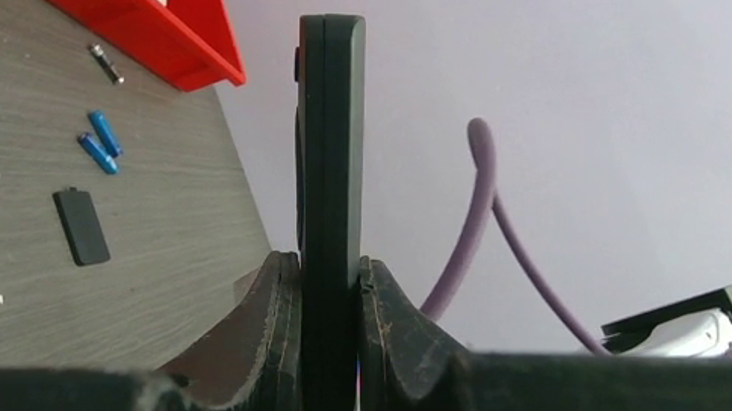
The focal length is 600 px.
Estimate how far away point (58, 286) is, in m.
0.392
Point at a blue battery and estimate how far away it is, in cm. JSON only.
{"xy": [88, 139], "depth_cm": 47.9}
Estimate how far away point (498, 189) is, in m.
0.829
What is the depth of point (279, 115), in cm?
87.3
